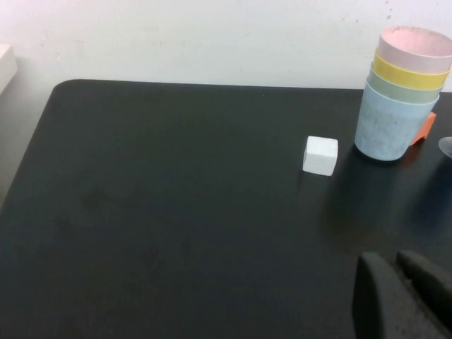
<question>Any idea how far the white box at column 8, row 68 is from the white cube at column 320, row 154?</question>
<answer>Around 15.5 inches</answer>
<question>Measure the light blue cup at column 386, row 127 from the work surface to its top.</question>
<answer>Around 3.2 inches</answer>
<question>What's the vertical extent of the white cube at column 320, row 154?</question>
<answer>Around 1.0 inches</answer>
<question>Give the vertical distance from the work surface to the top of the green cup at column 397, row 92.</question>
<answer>Around 3.9 inches</answer>
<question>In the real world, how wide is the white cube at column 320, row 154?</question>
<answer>Around 1.4 inches</answer>
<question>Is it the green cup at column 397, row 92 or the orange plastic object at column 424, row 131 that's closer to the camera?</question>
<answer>The green cup</answer>
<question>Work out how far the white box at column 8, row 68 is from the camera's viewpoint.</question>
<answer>Around 21.2 inches</answer>
